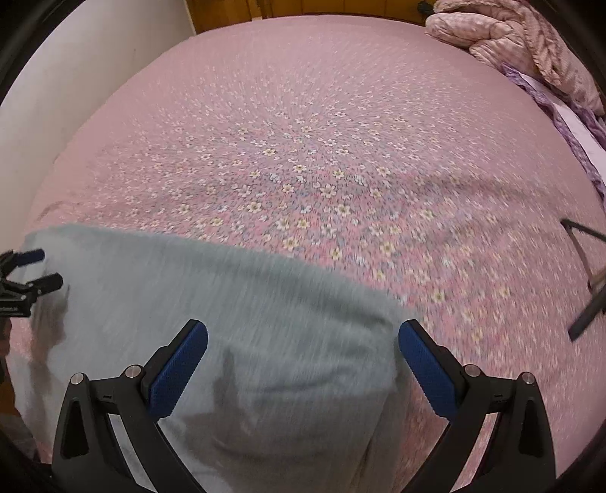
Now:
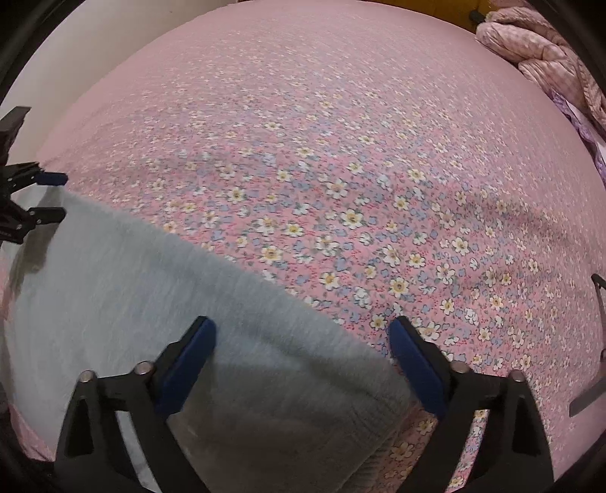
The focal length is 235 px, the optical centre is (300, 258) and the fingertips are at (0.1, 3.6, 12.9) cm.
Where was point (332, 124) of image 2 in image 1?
[314, 144]
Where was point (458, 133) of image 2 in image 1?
[413, 131]
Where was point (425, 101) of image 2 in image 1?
[383, 110]
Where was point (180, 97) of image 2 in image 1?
[181, 135]
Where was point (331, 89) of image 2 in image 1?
[308, 114]
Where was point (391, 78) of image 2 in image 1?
[353, 95]
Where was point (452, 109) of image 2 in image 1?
[406, 112]
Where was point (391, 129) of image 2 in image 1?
[360, 139]
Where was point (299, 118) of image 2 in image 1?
[288, 143]
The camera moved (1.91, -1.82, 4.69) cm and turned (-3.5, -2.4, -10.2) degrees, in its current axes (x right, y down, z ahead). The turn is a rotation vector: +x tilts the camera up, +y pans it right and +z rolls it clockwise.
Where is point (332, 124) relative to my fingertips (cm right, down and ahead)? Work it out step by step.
Match in image 1: (314, 144)
Lens distortion: large, but it has little effect on this depth
With the camera's turn undone = (314, 144) rotated by (3.5, 2.4, 10.2) degrees = (347, 131)
Parallax in x = 347 - 332 = 15 px
Pixels from centre = 347 - 300 = 47 px
Depth = (focal length * move right - pixels from centre * move ahead) / parallax = (235 * 1.91 - 47 * 4.69) / 15 = (448.85 - 220.43) / 15 = 228.42 / 15 = 15.2 cm
Right of the camera ≈ 2.4 cm
Down from the camera ≈ -9.9 cm
Offset = (right, down, depth) - fingertips = (2.4, -9.9, 15.2) - (0.1, 3.6, 12.9) = (2.3, -13.5, 2.3) cm
Between the fingers? no
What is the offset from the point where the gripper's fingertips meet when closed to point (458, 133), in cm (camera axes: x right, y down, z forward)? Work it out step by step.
Match in image 1: (413, 131)
Lens distortion: too large to triangulate
Depth by eye ≈ 14.1 cm
Right of the camera ≈ 13.1 cm
Down from the camera ≈ -10.4 cm
Offset = (right, down, depth) - fingertips = (13.1, -10.4, 14.1) - (0.1, 3.6, 12.9) = (13.0, -14.0, 1.2) cm
Between the fingers? no
